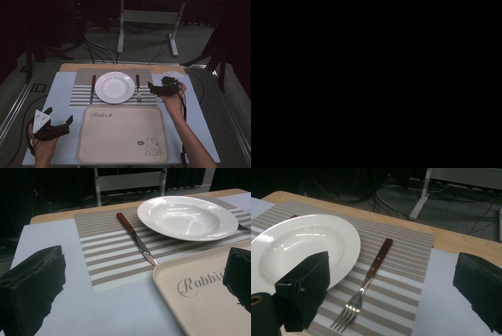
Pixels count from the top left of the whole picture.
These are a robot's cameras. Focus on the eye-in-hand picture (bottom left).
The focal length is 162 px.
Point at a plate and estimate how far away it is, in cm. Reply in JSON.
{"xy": [187, 217], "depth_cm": 40.5}
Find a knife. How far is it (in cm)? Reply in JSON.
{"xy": [137, 238], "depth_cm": 33.6}
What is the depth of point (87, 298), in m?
0.226
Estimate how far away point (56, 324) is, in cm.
19.7
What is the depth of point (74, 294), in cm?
23.1
